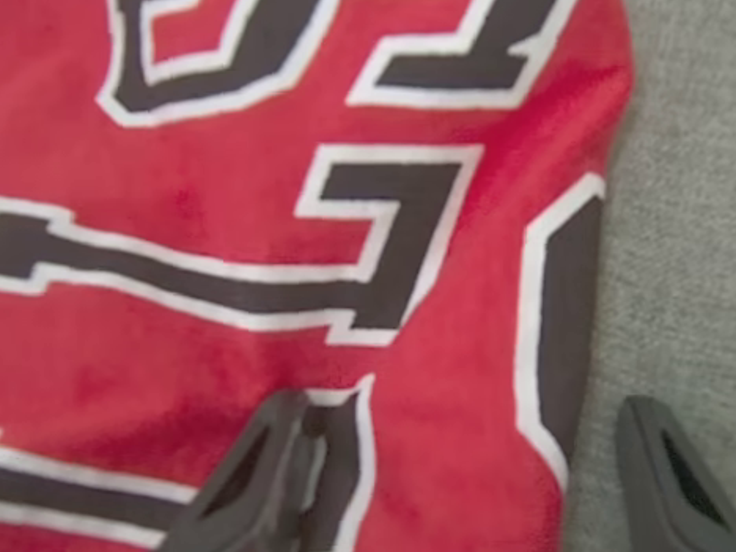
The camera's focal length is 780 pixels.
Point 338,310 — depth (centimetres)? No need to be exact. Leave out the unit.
10
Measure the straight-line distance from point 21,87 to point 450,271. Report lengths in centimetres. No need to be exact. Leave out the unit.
7
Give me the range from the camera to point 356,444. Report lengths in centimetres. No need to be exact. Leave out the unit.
10
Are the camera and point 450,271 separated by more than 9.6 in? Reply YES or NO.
NO
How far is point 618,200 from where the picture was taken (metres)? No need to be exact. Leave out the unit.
0.11
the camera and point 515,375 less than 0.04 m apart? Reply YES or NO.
NO
